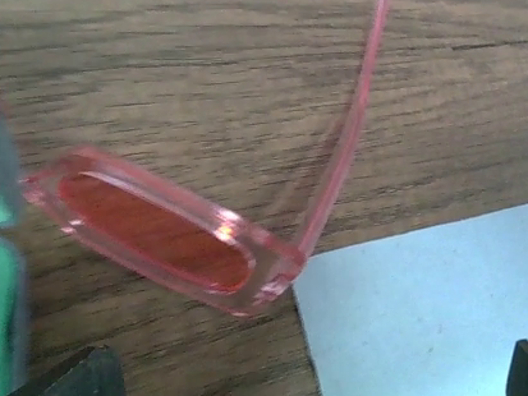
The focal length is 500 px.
- Q: how far are the fingertips from the light blue cloth seen at 414,316 in inches? Roughly is fine.
- Approx. 3 in
